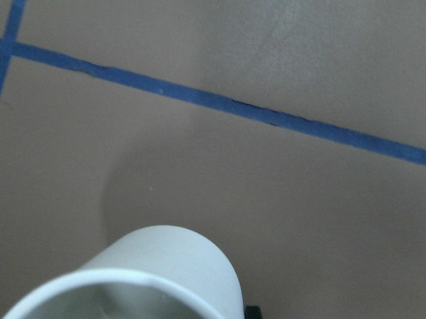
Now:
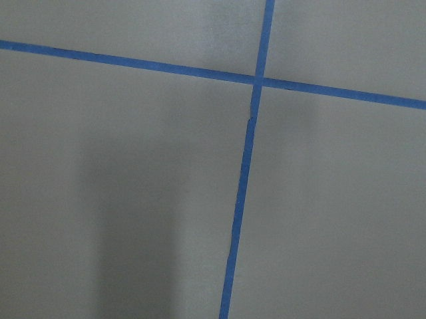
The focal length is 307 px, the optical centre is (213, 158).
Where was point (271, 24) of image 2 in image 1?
out of view
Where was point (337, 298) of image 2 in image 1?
out of view
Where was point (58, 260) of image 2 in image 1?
out of view
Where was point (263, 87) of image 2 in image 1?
out of view
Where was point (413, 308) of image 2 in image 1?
out of view
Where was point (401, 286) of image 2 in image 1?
out of view
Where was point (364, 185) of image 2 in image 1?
out of view
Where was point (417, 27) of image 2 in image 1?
out of view
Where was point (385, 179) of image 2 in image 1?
out of view
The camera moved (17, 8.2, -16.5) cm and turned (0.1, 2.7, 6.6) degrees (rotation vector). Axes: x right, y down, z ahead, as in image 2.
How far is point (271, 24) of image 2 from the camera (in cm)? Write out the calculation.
Same point in image 1: out of view, so can't triangulate
Estimated depth ≈ 35.9 cm
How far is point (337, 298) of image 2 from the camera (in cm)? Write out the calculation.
Same point in image 1: out of view, so can't triangulate
Estimated depth ≈ 36.0 cm
